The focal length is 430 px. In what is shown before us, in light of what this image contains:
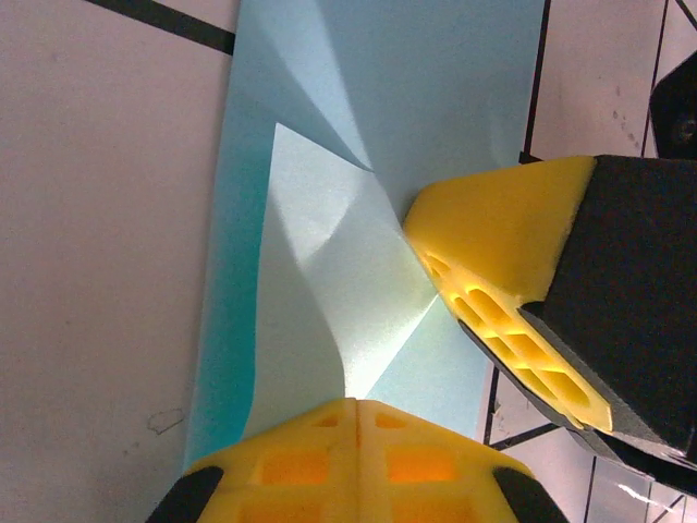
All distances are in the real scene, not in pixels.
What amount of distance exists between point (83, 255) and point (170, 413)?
33mm

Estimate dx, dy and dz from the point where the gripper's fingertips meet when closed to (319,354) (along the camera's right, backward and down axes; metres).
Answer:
(-0.008, -0.005, -0.013)

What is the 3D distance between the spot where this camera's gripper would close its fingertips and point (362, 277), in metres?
0.033

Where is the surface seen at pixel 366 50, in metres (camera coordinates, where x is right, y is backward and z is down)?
(0.004, -0.097, -0.048)

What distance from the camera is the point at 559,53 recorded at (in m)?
0.147

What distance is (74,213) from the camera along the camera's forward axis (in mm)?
66

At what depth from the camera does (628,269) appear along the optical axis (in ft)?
0.260

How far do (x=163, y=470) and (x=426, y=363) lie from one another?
7.2cm

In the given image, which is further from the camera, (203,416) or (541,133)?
(541,133)

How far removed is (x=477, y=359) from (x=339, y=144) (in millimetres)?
83

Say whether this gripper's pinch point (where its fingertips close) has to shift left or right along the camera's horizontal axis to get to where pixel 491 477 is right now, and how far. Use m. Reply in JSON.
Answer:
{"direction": "right", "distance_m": 0.019}

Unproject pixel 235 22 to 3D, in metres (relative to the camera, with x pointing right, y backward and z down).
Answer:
(-0.020, -0.078, -0.044)

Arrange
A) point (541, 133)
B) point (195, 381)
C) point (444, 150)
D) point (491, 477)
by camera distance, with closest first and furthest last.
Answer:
point (491, 477) → point (195, 381) → point (444, 150) → point (541, 133)

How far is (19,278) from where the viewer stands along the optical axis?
63mm

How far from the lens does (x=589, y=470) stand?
0.687 feet

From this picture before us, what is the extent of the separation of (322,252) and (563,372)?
59 millimetres

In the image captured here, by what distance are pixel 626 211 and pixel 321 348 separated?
0.224 ft

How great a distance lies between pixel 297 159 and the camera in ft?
0.293

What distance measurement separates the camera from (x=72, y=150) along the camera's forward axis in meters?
0.065

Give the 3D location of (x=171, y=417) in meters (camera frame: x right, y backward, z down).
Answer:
(-0.033, -0.080, 0.029)

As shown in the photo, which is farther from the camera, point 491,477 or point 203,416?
point 203,416

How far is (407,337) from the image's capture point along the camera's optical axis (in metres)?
0.117

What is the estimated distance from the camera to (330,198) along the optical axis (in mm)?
96

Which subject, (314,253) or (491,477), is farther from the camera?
(314,253)

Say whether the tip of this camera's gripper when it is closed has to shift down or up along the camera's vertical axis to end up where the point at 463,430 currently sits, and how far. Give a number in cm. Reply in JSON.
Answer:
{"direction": "down", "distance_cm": 2.0}

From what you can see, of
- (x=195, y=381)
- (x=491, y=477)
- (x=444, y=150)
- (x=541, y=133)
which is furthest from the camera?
(x=541, y=133)

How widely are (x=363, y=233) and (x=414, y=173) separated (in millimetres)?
22
